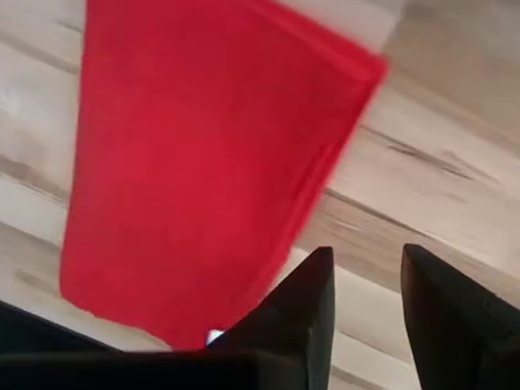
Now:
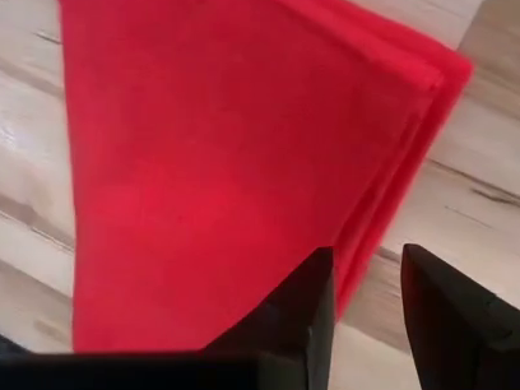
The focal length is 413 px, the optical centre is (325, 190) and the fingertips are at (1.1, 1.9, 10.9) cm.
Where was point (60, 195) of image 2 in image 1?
[59, 154]
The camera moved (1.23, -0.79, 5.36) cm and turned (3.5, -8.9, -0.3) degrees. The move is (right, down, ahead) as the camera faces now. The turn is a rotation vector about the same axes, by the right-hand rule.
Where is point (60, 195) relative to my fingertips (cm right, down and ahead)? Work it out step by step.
Match in image 1: (59, 154)
Lens distortion: small
With the camera's turn undone = (59, 154) rotated by (-3.5, 8.9, 0.3) degrees = (143, 180)
Disparity in x = 143 - 60 = 83 px
Pixels from centre = 143 - 325 = -182 px
Depth = (focal length · move right - pixels from centre · move ahead) / disparity = (413 · 1.23 - (-182) · 5.36) / 83 = (507.99 - (-975.52)) / 83 = 1483.51 / 83 = 17.9 cm
Right of the camera ≈ -11.7 cm
Down from the camera ≈ 0.2 cm
From the fingertips = (right, down, depth) - fingertips = (-11.7, 0.2, 17.9) - (1.1, 1.9, 10.9) = (-12.8, -1.7, 7.0) cm
Between the fingers? no
